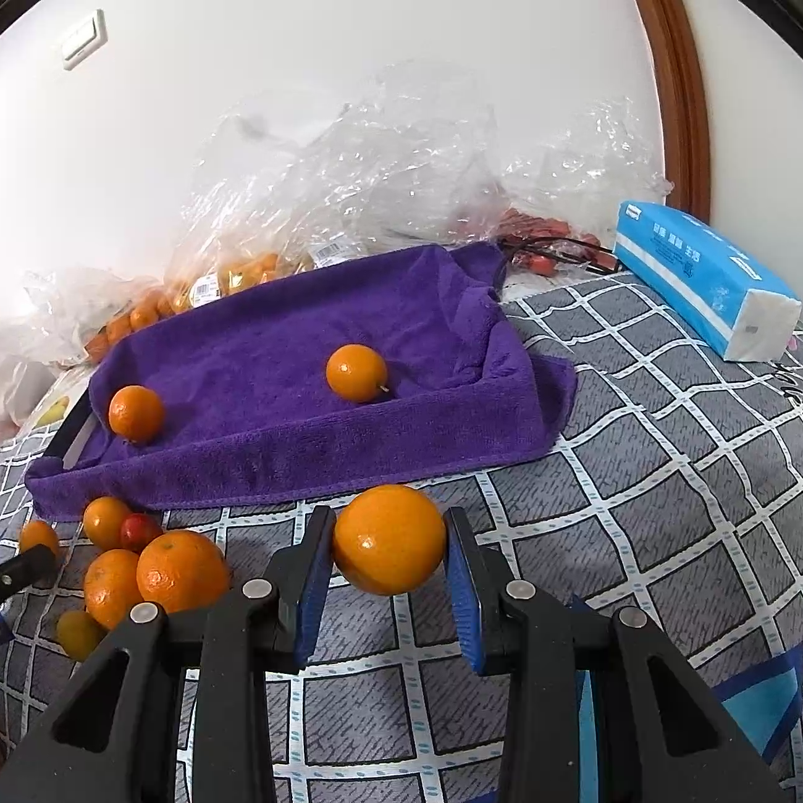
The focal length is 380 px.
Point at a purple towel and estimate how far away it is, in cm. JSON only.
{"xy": [297, 427], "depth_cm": 15.8}
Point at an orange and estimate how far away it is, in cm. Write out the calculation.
Pixel: (390, 536)
Edges: (348, 580), (429, 499)
Size in pixels = sqrt((429 - 348)**2 + (580 - 499)**2) = 115 px
Physical size ~ 3.2 cm
Distance = focal length * physical size / size in pixels = 380 * 3.2 / 115 = 10.6 cm
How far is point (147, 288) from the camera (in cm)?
42.5
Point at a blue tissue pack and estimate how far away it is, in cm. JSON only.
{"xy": [682, 274], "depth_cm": 19.0}
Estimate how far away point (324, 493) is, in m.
0.171
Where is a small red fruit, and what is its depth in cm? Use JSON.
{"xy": [139, 528], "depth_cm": 15.7}
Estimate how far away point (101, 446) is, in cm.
23.8
